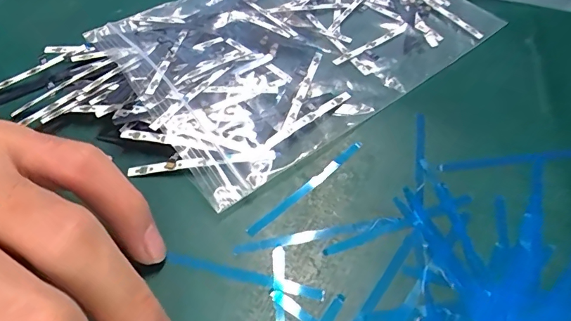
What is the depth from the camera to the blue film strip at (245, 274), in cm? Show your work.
Edge pixels: (167, 256), (324, 296)
Actual size across the view: about 5.4 cm
Apparent size = sqrt((324 - 167)^2 + (296 - 256)^2) = 162 px
Focal length: about 410 px
Distance from the camera = focal length * actual size / apparent size = 410 * 5.4 / 162 = 13.7 cm
